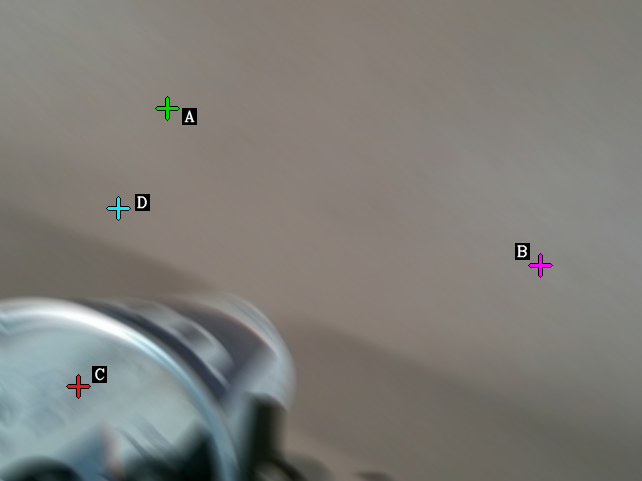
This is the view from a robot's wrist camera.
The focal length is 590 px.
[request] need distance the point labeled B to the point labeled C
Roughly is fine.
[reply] Around 31 cm.
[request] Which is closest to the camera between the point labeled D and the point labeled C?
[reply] The point labeled C.
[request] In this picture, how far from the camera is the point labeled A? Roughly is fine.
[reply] Around 38 cm.
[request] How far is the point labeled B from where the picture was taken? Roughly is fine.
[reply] It's roughly 40 cm from the lens.
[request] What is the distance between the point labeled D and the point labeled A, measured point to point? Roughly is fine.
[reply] About 7 cm apart.
